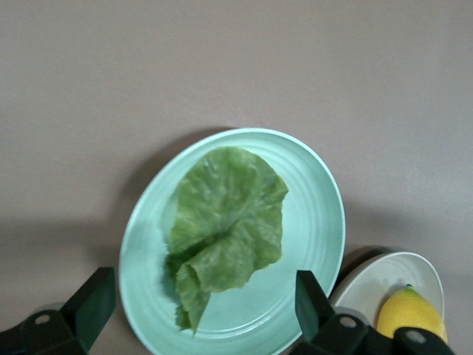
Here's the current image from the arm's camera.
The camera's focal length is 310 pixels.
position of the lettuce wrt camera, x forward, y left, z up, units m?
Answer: (0.239, -0.001, -0.049)
